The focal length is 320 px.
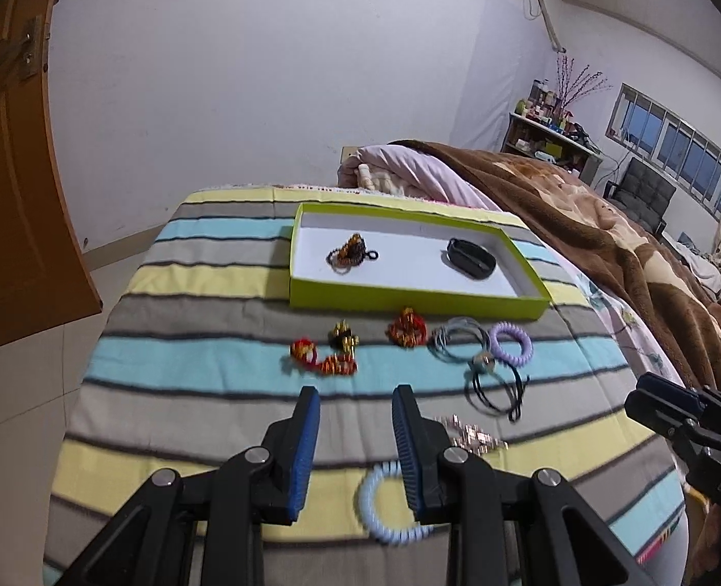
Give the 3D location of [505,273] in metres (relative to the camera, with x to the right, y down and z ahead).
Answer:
(0.188, -0.027, 0.380)

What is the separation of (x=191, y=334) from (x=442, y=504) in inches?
9.12

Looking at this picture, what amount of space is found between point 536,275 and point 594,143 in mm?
2257

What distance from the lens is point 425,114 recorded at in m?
1.555

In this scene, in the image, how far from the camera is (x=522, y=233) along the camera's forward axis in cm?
49.0

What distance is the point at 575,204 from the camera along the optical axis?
891 mm

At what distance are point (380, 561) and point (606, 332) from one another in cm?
39.5

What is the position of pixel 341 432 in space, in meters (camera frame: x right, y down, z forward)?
(-0.012, 0.092, 0.194)

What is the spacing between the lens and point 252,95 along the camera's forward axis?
39.65 inches

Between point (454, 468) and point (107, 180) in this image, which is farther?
point (107, 180)

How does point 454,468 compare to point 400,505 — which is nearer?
point 454,468

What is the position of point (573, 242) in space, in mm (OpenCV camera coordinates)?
(530, -134, 650)

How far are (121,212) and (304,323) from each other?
46.70 inches

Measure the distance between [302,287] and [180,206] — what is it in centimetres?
27.5

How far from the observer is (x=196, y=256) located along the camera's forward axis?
304 millimetres

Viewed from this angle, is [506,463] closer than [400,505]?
No

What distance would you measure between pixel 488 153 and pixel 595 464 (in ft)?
3.289

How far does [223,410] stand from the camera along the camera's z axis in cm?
18.8

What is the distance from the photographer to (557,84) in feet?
5.913

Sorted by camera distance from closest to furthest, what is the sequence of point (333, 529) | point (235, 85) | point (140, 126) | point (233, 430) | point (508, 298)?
point (333, 529), point (233, 430), point (508, 298), point (140, 126), point (235, 85)

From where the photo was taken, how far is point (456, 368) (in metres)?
0.253

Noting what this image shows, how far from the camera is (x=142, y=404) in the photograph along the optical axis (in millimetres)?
174

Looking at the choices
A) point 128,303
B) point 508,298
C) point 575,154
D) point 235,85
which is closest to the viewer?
point 128,303
